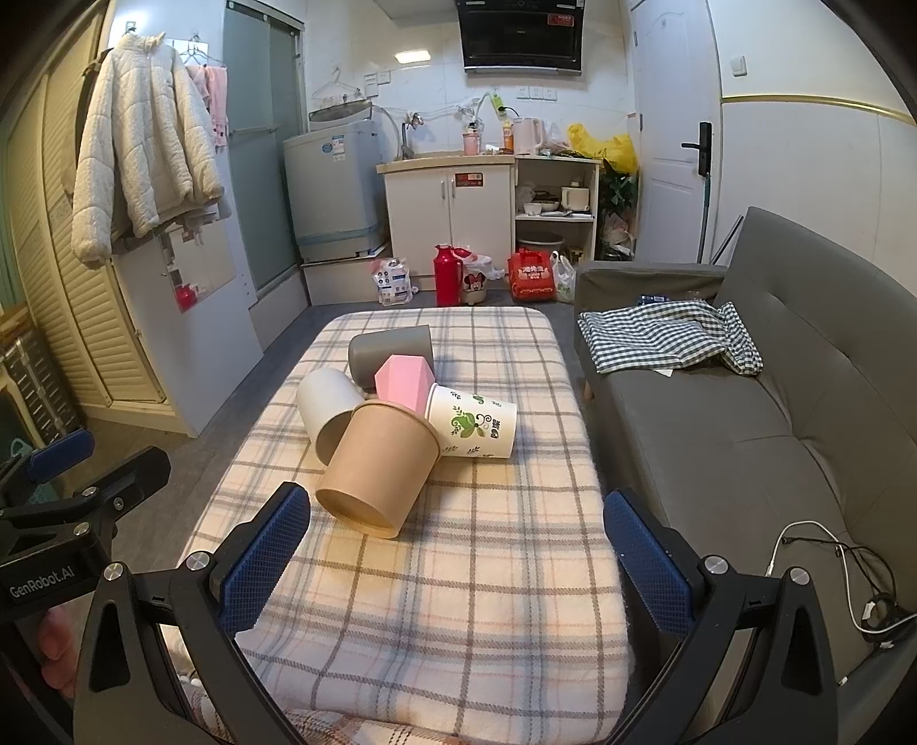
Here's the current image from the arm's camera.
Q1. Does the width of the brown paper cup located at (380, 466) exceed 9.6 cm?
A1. No.

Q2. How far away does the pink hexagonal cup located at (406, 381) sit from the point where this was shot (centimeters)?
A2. 36.0 cm.

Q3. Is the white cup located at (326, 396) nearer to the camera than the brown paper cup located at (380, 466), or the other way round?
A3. The brown paper cup.

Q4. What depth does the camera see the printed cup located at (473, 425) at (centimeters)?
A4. 31.2 cm.

